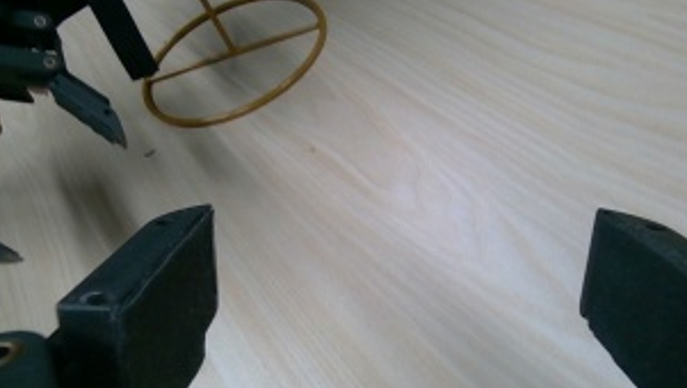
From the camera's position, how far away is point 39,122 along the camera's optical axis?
0.438 metres

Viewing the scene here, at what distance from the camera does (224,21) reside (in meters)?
0.443

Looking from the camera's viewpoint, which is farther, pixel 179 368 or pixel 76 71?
pixel 76 71

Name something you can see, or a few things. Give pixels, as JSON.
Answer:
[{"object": "thin wire stand", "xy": [233, 58]}]

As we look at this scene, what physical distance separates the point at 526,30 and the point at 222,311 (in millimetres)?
252

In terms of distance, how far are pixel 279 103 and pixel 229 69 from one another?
7.4cm

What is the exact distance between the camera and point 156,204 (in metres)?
0.328

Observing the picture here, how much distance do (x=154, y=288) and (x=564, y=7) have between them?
32.8 centimetres

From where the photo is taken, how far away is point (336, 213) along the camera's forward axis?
27.6 cm

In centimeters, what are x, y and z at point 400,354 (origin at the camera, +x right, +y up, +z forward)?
(2.5, -7.1, 21.9)

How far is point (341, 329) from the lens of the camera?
0.234 metres

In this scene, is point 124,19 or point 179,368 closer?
point 179,368

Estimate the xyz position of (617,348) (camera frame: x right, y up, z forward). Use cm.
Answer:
(4.9, -2.8, 8.8)

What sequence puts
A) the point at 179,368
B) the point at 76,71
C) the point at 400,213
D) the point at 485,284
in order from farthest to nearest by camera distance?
the point at 76,71, the point at 400,213, the point at 485,284, the point at 179,368

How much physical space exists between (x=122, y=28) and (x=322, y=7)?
181mm

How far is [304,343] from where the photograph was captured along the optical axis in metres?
0.236

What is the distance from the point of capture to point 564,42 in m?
0.299

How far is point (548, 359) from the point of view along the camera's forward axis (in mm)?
199
